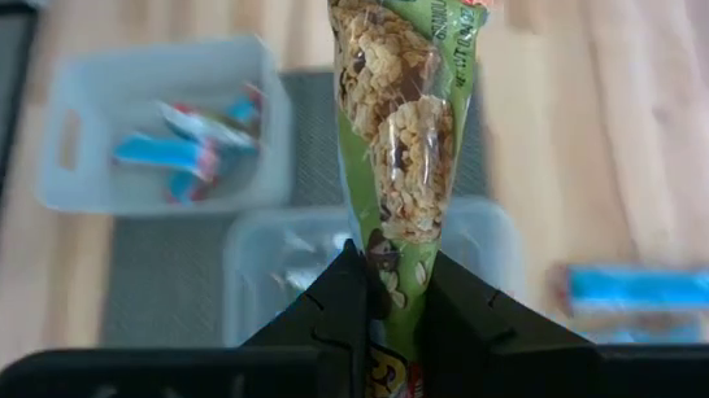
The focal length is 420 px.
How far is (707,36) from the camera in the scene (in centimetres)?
36.4

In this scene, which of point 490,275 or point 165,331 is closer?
point 490,275

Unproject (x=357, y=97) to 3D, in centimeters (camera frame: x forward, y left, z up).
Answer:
(8.5, -0.1, 2.0)

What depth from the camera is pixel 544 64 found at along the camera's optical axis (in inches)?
15.02

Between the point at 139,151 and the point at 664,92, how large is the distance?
466mm

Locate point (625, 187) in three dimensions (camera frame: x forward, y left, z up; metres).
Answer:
(0.348, -0.224, 0.010)

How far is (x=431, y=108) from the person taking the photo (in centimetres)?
8.2

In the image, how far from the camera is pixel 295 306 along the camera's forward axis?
71 mm

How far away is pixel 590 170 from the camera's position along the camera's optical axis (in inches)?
13.98

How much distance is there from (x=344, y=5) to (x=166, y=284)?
1.204 feet

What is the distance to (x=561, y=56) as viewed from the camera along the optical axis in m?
0.38

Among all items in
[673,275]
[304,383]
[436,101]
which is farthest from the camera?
[673,275]

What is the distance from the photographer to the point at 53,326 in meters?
0.40

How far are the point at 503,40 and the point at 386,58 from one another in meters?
0.36

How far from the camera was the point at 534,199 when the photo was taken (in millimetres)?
357

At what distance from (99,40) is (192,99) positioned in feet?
0.51

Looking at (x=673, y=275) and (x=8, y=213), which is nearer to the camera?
(x=673, y=275)

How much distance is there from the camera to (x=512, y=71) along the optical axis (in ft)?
1.26

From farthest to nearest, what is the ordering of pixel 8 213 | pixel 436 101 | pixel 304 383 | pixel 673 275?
pixel 8 213, pixel 673 275, pixel 436 101, pixel 304 383

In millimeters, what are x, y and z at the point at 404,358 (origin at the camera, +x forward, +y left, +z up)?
(84, -10, -31)

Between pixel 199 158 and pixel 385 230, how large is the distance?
1.017 ft

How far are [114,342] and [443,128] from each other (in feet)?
1.34
